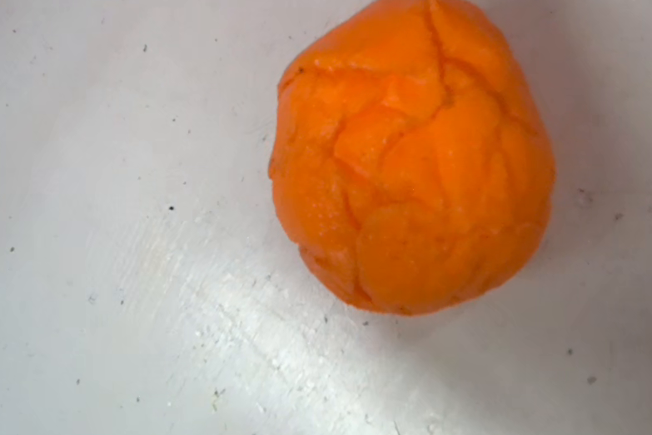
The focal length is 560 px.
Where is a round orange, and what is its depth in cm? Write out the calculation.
Location: (411, 161)
Edges: (339, 26), (477, 295)
Span in pixels = √((477 - 339)² + (295 - 26)²) = 302 px
True span ≈ 6.2 cm
Distance from the camera = focal length · true span / span in pixels = 560 · 6.2 / 302 = 11.5 cm
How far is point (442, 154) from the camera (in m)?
0.11
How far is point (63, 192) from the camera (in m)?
0.22
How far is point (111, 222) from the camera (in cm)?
20.8
